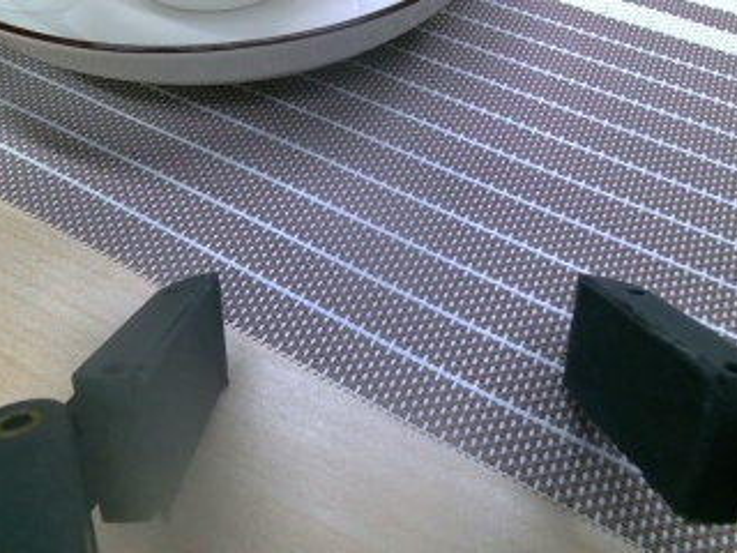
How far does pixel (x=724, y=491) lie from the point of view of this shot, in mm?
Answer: 65mm.
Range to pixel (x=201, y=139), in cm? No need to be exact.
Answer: 14cm.
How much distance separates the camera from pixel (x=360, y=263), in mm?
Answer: 119mm.
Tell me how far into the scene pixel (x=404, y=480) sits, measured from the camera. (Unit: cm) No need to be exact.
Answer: 10cm.
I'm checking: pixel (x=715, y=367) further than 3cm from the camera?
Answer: Yes.
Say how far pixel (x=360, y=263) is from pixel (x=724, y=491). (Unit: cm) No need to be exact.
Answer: 8cm.
